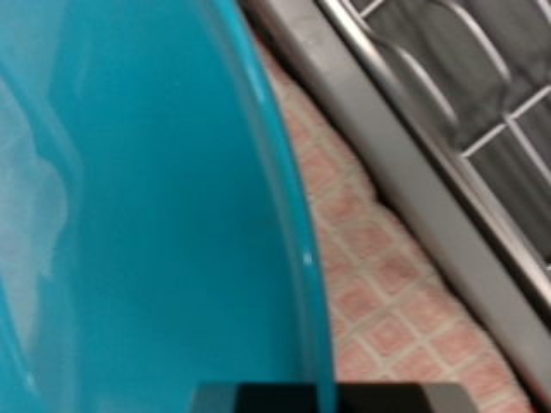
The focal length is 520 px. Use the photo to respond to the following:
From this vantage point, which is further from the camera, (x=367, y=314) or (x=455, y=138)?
(x=455, y=138)

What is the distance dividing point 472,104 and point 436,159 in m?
0.098

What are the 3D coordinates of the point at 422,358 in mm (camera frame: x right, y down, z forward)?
(65, 72, 250)

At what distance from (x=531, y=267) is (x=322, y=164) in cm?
9.7

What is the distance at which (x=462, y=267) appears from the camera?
0.219 m

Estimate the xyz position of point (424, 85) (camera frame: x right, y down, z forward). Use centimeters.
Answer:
(6.5, -5.6, 24.5)

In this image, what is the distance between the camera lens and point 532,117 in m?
0.293

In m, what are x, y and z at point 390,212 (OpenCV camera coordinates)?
(0.048, 0.003, 0.240)

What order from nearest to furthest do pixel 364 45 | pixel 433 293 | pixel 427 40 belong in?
pixel 364 45
pixel 433 293
pixel 427 40

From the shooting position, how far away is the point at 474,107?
29.1cm

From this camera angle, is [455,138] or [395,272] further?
[455,138]

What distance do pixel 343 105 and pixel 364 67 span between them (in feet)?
0.053

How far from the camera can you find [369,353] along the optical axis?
0.820ft

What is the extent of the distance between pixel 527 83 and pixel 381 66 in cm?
12.9

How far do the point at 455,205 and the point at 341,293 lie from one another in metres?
0.068

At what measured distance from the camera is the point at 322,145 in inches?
8.99

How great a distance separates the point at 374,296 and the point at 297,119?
9.0cm

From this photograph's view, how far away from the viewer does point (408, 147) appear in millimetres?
208

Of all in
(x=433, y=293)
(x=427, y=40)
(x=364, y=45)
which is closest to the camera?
(x=364, y=45)

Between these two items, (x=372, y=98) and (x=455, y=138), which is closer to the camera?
(x=372, y=98)

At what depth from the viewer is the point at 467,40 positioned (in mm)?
286

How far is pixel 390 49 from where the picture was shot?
0.811 ft

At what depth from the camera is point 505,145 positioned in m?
0.296
